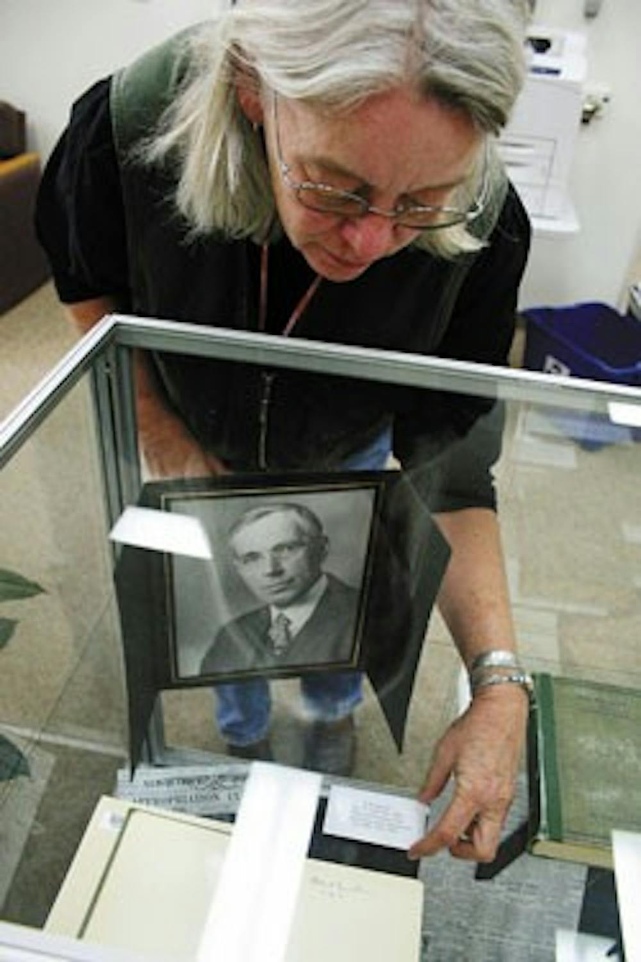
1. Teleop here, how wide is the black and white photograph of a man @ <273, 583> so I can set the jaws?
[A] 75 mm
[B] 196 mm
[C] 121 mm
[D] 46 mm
B
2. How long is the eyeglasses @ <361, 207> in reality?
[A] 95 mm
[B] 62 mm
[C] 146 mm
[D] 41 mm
C
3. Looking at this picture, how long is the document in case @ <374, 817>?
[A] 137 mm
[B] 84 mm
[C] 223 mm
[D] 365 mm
B
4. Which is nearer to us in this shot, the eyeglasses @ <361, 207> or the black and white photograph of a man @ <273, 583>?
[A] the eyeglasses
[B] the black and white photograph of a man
A
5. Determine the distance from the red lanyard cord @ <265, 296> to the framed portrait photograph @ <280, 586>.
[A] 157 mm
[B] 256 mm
B
